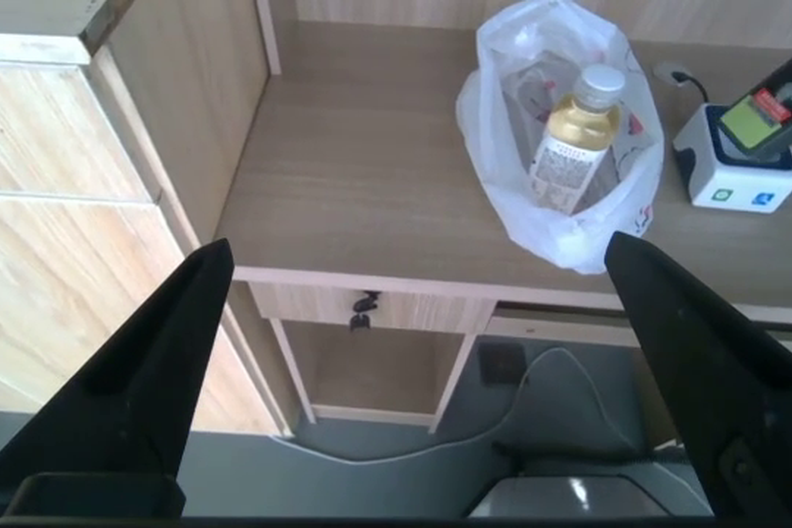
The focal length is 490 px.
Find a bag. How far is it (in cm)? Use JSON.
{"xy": [543, 37], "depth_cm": 60.4}
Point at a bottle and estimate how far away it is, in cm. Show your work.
Pixel: (583, 125)
Endpoints: (547, 122), (606, 152)
Size in pixels = √((606 - 547)² + (152 - 122)²) = 66 px
True size ≈ 5.9 cm
Depth = focal length · true size / size in pixels = 490 · 5.9 / 66 = 43.8 cm
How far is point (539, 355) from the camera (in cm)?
121.2
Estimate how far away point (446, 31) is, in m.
0.756
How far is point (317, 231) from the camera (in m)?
0.539
